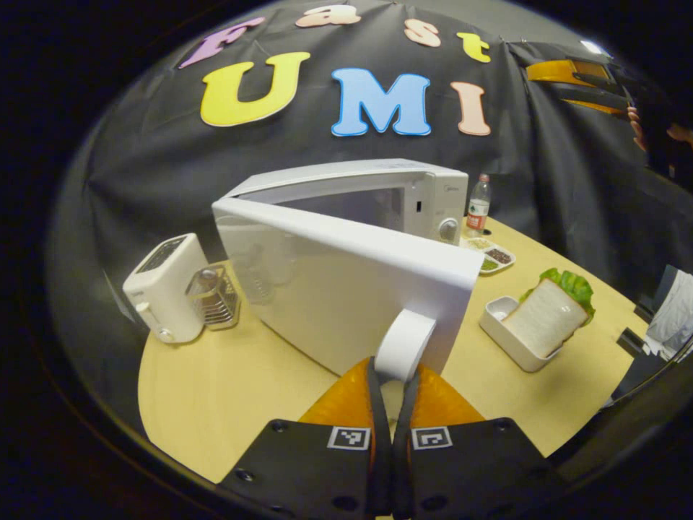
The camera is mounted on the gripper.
1. At what distance from the camera does the spot at pixel (397,167) appear (m)? Roughly is fine.
About 0.40 m
2. farther from camera: the spot at pixel (298,142) or the spot at pixel (364,228)?
The spot at pixel (298,142)
3. Tell me the distance between the spot at pixel (298,142) and the spot at pixel (364,228). [m] Roughly is fine.
About 0.63 m
4. checking depth order, the spot at pixel (501,293) or the spot at pixel (477,424) nearer the camera?
The spot at pixel (477,424)
5. Does the spot at pixel (384,292) sit beyond the 0.3 m mark from the camera? (yes/no)
No
6. How long would a straight line from the spot at pixel (384,292) to the spot at pixel (477,424) be (m)? Roughly is fine.
About 0.10 m
